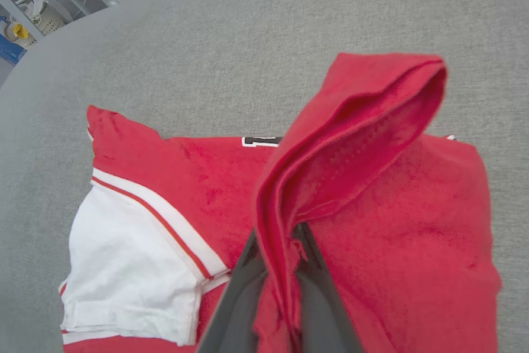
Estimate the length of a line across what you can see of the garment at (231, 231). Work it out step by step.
Real span ~ 24.9 cm
Endpoints: (71, 231), (490, 231)
Apparent span = 490 - 71 = 419 px
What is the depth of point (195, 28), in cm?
28.9
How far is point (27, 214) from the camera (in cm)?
30.2
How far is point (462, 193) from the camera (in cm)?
13.0
